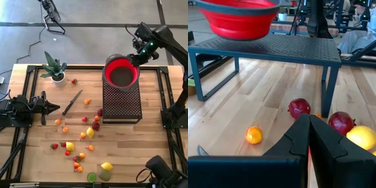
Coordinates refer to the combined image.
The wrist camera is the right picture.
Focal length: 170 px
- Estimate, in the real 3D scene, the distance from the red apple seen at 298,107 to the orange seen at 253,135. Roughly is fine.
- Around 4 inches.
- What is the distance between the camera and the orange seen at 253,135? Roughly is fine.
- Maybe 12 inches.
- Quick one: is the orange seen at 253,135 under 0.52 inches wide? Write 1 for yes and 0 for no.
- 0
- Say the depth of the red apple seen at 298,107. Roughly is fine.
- Estimated at 14 inches.
